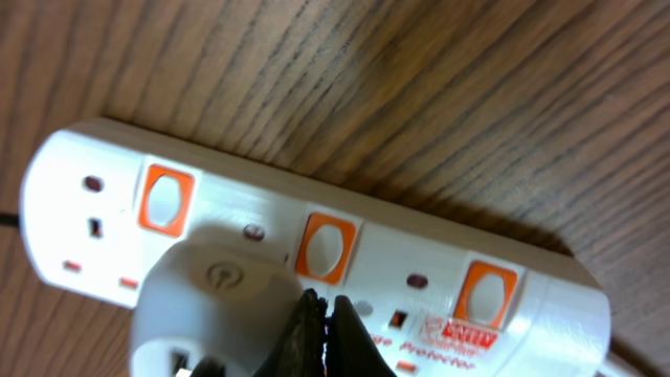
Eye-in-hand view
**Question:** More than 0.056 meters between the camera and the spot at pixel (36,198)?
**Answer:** Yep.

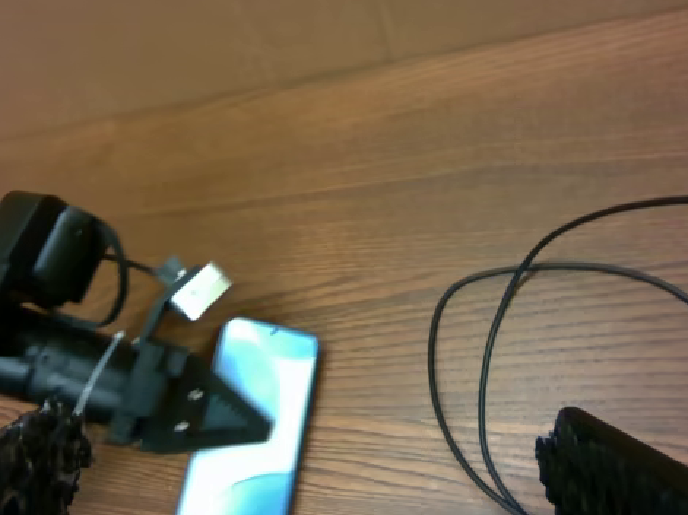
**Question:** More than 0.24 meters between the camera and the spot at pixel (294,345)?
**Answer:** Yep.

